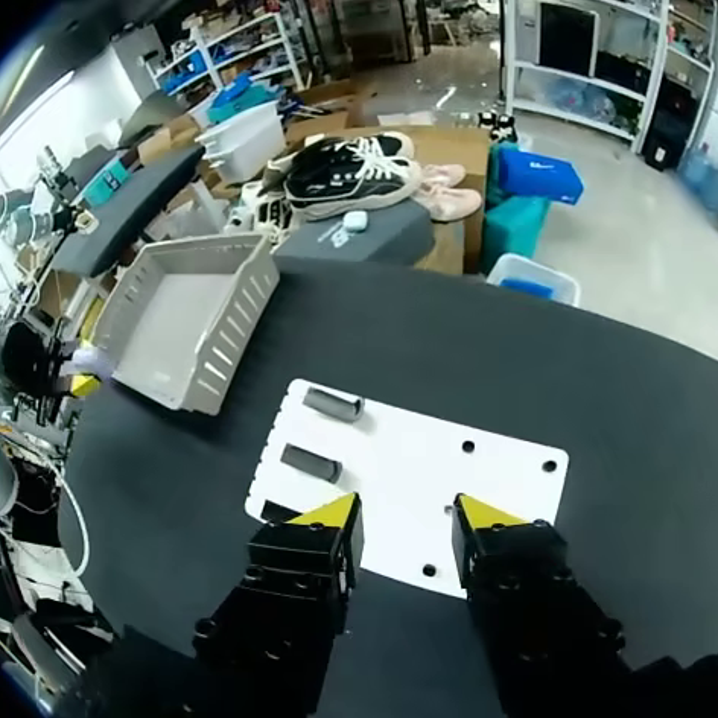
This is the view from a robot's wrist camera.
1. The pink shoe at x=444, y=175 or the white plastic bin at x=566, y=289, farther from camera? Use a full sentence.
Looking at the pink shoe at x=444, y=175 and the white plastic bin at x=566, y=289, the one further back is the white plastic bin.
